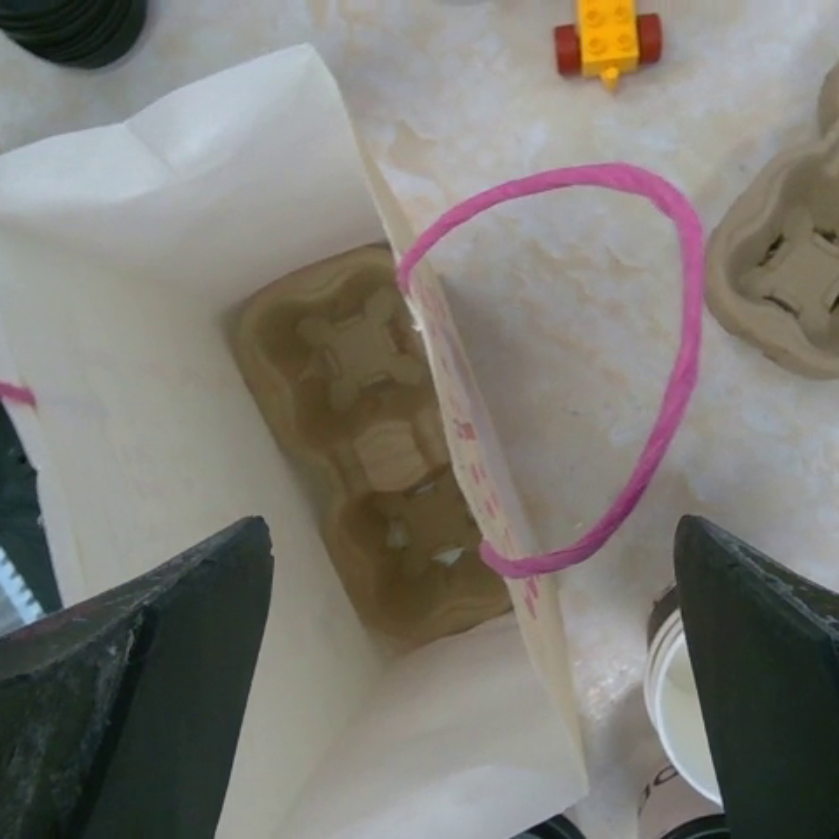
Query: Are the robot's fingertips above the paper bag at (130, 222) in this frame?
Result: No.
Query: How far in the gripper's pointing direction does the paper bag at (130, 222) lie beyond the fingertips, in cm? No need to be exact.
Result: 13 cm forward.
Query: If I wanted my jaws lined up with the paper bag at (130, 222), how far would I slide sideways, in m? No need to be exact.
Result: It comes to 0.11 m left.
